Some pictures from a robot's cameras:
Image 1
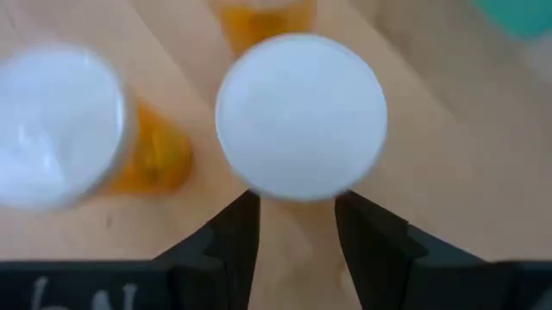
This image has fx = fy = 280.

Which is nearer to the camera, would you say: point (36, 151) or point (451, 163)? point (36, 151)
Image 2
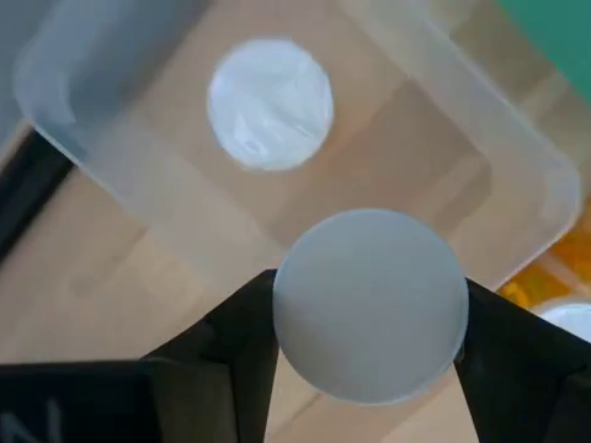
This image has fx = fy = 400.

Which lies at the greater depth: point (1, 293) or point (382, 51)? Farther: point (1, 293)
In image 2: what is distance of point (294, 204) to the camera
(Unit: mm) Looks like 223 millimeters.
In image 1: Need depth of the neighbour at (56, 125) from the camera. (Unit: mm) That's 74 millimeters.
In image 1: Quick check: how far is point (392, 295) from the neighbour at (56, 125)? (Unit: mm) Close to 98 millimeters.
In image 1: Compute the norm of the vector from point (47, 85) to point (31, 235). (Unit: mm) That's roughly 104 millimeters.
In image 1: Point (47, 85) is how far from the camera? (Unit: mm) Close to 76 millimeters.
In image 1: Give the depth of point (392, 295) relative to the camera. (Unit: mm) Point (392, 295) sits about 68 millimeters away.
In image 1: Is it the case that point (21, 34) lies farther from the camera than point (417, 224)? yep
